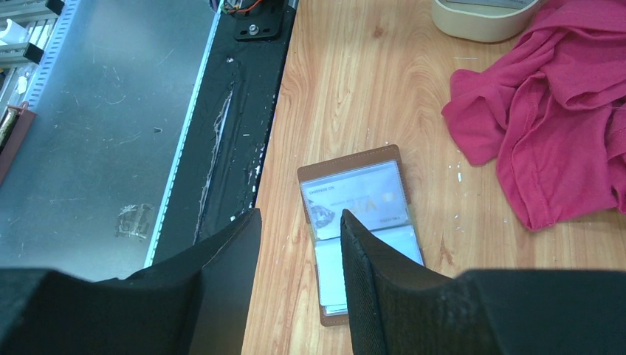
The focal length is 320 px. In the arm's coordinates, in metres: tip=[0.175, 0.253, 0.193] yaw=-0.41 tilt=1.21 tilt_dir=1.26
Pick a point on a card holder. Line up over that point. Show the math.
Card holder: pixel (337, 188)
Where the gripper would land: (354, 252)
Error right in the image ≈ -0.008 m
Error up in the image ≈ 0.056 m
Image right, in the arm's axes = (cos(yaw), sin(yaw)) = (cos(-0.41), sin(-0.41)) = (0.917, -0.399)
Image up, in the arm's axes = (-sin(yaw), cos(yaw)) = (0.399, 0.917)
Move = error right × image right + error up × image up = -0.008 × (0.917, -0.399) + 0.056 × (0.399, 0.917) = (0.015, 0.055) m
Goal = tip + move = (0.175, 0.253) + (0.015, 0.055) = (0.190, 0.308) m
Distance to move = √(0.015² + 0.055²) = 0.057 m
Lined up before moving (within 0.02 m)? 0.057 ≥ 0.02, so no
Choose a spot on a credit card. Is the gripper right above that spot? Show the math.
Credit card: pixel (364, 190)
Where the gripper would land: (354, 252)
Error right in the image ≈ 0.017 m
Error up in the image ≈ 0.054 m
Image right, in the arm's axes = (cos(yaw), sin(yaw)) = (cos(-0.41), sin(-0.41)) = (0.917, -0.399)
Image up, in the arm's axes = (-sin(yaw), cos(yaw)) = (0.399, 0.917)
Move = error right × image right + error up × image up = 0.017 × (0.917, -0.399) + 0.054 × (0.399, 0.917) = (0.037, 0.043) m
Goal = tip + move = (0.175, 0.253) + (0.037, 0.043) = (0.212, 0.296) m
Distance to move = √(0.037² + 0.043²) = 0.057 m
Lined up (within 0.02 m)? 0.057 ≥ 0.02, so no
